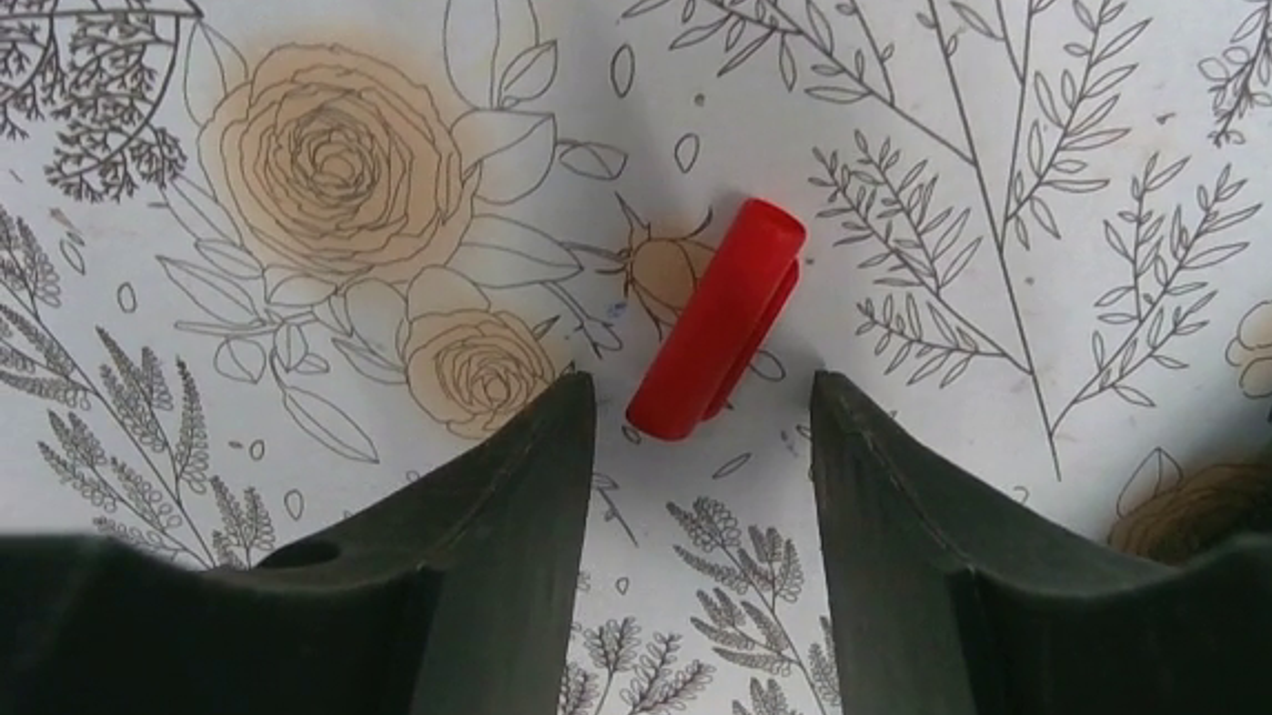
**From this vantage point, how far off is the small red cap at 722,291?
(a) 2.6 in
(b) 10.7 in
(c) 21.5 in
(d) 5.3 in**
d

